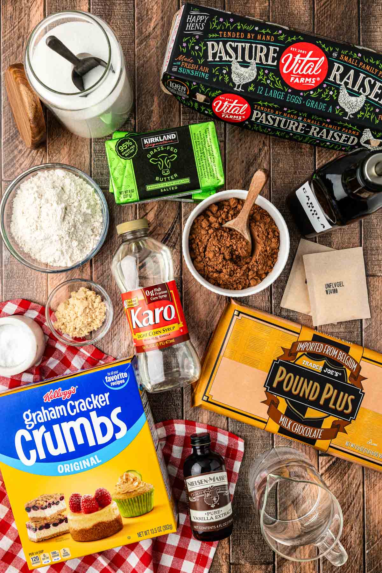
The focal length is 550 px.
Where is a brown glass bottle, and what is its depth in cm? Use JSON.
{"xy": [207, 491], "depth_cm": 62.4}
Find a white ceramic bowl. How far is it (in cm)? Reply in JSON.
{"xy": [280, 253], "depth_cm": 63.2}
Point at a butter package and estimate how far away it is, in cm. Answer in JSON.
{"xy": [165, 164], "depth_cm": 62.8}
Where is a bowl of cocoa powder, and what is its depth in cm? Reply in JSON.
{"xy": [232, 248], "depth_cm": 61.5}
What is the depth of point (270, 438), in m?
0.68
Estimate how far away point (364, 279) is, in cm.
68.1
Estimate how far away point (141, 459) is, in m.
0.61
